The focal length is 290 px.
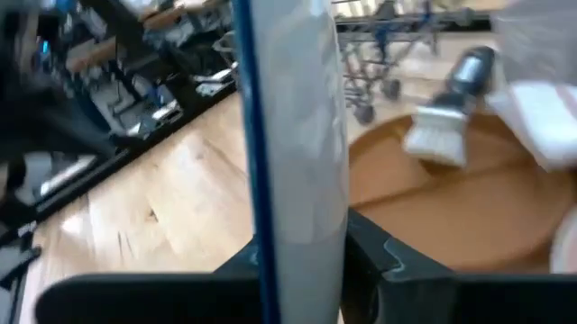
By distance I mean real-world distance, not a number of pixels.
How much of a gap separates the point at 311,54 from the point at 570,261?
222mm

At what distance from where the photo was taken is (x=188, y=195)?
1.362ft

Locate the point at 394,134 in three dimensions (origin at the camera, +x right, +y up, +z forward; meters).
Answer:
(0.123, 0.032, 0.335)

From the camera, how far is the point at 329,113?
0.069 m

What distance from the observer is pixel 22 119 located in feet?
0.724

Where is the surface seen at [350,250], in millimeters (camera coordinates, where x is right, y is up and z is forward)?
(15, -22, 72)

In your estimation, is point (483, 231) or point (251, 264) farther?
point (483, 231)

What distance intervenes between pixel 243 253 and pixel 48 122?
245mm

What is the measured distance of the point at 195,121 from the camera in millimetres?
619

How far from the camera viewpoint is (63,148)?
23.4 centimetres

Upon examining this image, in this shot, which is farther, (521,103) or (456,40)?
(456,40)

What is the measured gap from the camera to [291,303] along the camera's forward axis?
64 mm

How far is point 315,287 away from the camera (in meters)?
0.067

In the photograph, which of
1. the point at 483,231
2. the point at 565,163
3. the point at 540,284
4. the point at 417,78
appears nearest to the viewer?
the point at 540,284

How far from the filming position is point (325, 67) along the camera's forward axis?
6.8 centimetres

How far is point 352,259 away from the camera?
0.234 feet

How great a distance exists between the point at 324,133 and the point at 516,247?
223 millimetres

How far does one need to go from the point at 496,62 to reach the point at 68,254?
0.622m

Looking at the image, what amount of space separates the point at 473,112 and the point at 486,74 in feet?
0.221

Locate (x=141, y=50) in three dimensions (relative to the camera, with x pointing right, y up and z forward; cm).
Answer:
(-25.5, 19.4, 50.2)

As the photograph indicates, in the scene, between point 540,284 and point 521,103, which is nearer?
point 540,284

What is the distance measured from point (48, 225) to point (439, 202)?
62.4cm

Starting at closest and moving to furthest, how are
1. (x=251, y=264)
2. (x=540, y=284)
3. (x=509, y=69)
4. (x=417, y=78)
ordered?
1. (x=540, y=284)
2. (x=251, y=264)
3. (x=509, y=69)
4. (x=417, y=78)
